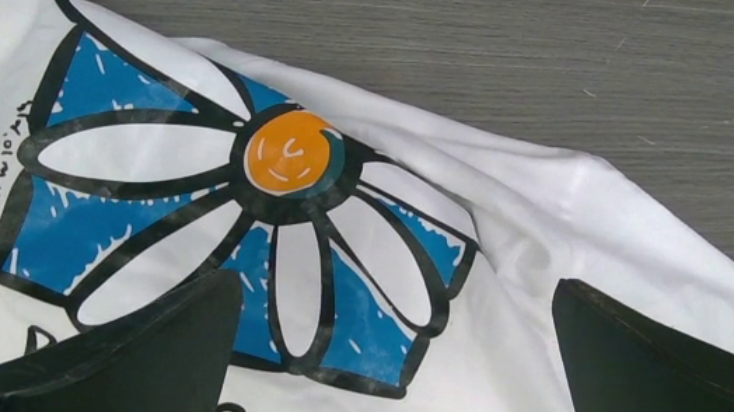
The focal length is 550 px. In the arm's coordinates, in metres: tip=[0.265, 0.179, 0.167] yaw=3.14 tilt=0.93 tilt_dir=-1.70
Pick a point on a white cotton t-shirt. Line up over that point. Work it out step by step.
White cotton t-shirt: pixel (399, 241)
Spot straight below the gripper: (357, 273)
Error right in the picture ≈ 0.020 m
Error up in the picture ≈ 0.015 m
Picture right, in the arm's axes = (cos(yaw), sin(yaw)) = (cos(3.14), sin(3.14)) = (-1.000, 0.002)
Picture up, in the arm's axes = (-sin(yaw), cos(yaw)) = (-0.002, -1.000)
Move = error right × picture right + error up × picture up = 0.020 × (-1.000, 0.002) + 0.015 × (-0.002, -1.000) = (-0.020, -0.015) m
Goal = tip + move = (0.265, 0.179) + (-0.020, -0.015) = (0.245, 0.164) m
Distance to move = √((-0.020)² + (-0.015)²) = 0.025 m
Lined up already (within 0.02 m)? 0.025 ≥ 0.02, so no
